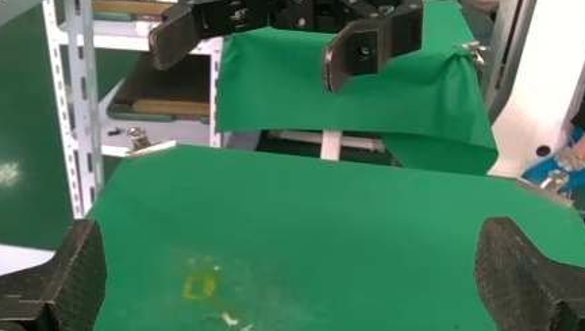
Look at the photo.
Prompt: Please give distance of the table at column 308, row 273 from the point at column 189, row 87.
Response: 145.8 cm

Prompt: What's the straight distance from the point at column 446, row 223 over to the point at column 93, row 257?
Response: 61.8 cm

